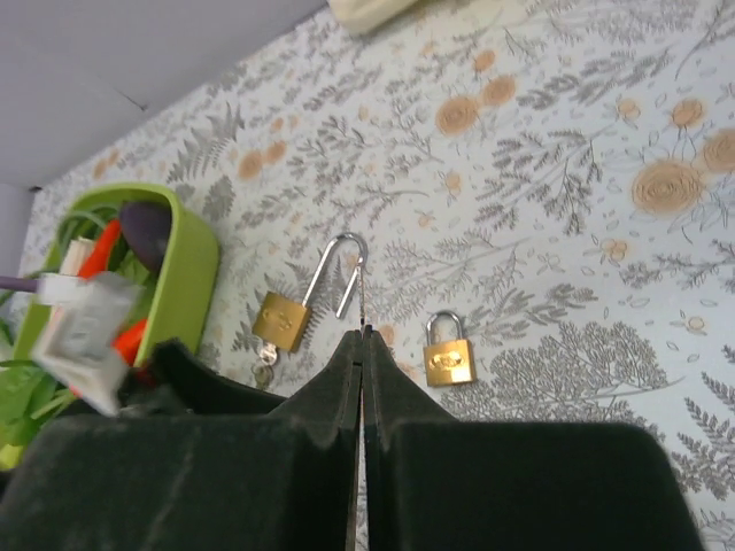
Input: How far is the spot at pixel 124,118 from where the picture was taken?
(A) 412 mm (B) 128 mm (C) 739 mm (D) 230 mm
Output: (C)
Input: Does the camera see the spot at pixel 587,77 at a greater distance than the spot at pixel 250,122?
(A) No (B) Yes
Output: (A)
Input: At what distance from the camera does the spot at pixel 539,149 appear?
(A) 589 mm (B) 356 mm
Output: (B)
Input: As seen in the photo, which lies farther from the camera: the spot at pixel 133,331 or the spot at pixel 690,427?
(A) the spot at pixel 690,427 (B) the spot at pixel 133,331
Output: (B)
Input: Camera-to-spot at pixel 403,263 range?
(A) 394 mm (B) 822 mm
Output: (A)
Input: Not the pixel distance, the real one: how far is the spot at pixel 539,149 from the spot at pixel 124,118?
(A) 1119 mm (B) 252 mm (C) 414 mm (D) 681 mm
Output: (D)
